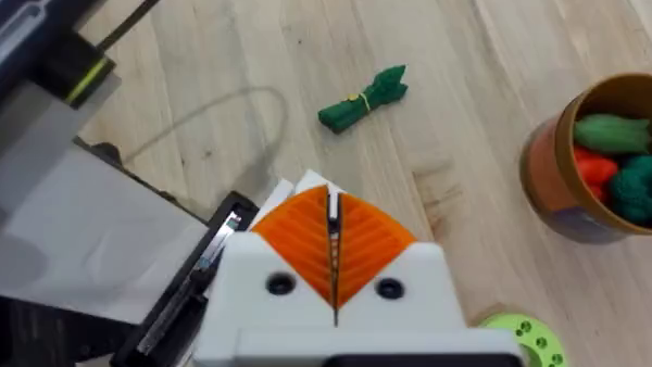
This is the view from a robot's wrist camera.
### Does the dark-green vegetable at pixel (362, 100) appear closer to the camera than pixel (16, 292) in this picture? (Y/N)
N

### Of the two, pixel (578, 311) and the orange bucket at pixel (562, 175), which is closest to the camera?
It's the orange bucket at pixel (562, 175).

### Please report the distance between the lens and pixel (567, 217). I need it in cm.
Roughly 36.9 centimetres.

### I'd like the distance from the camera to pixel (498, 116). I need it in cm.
Close to 43.6 centimetres.

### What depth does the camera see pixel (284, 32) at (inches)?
It's about 17.8 inches away.

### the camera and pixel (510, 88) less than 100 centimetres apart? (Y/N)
Y

